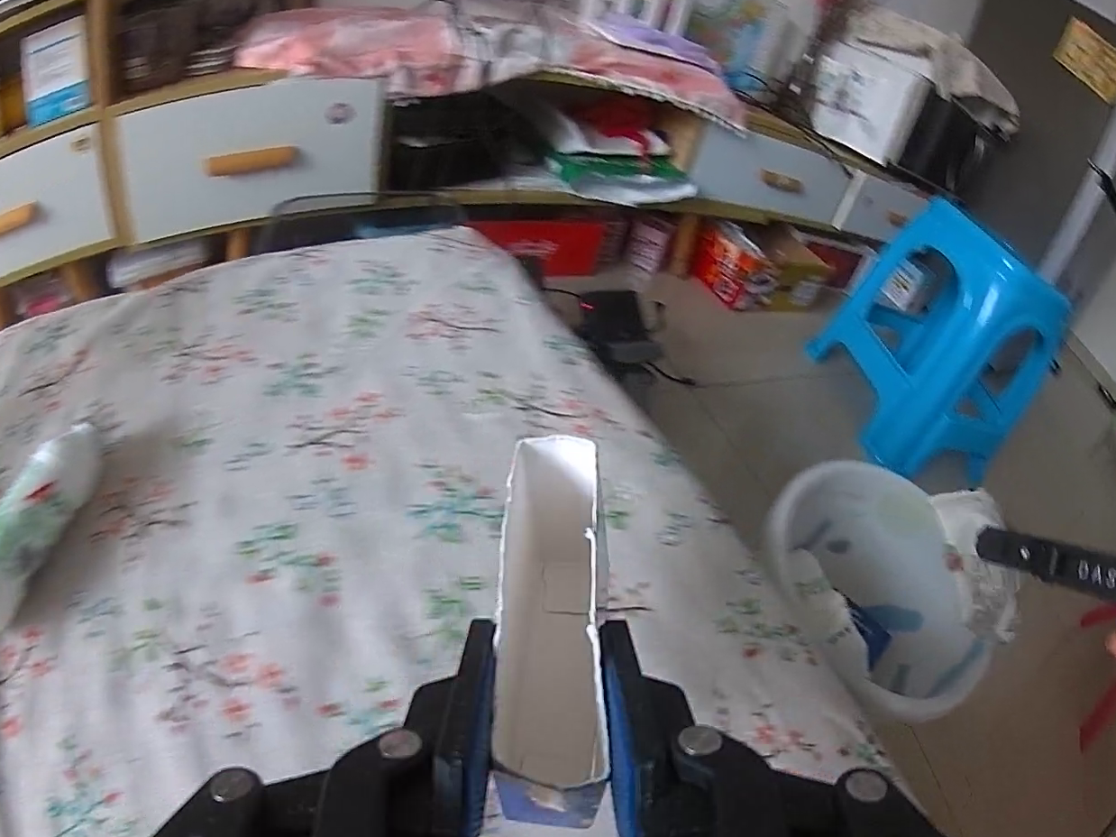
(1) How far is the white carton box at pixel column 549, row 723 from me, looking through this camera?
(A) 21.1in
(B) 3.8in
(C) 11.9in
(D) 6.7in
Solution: (B) 3.8in
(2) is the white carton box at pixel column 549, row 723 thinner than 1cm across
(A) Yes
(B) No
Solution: (B) No
